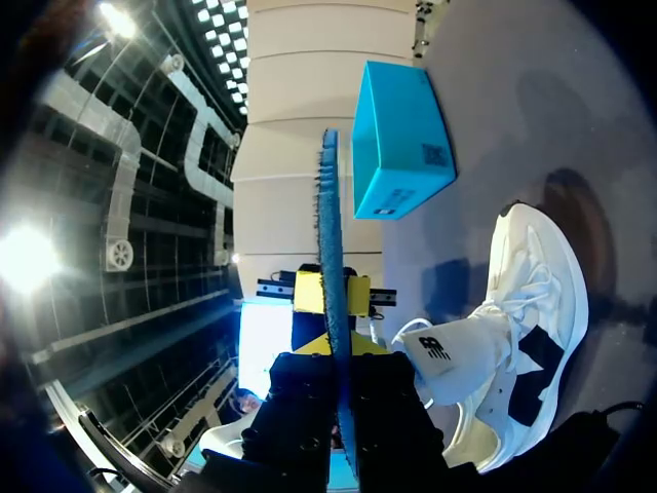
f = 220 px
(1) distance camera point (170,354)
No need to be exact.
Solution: approx. 376 cm
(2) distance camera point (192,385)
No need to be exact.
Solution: approx. 422 cm
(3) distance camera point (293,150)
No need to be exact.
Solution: approx. 176 cm
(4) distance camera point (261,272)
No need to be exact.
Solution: approx. 191 cm
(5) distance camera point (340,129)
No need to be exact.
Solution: approx. 187 cm
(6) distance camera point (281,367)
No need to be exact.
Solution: approx. 7 cm
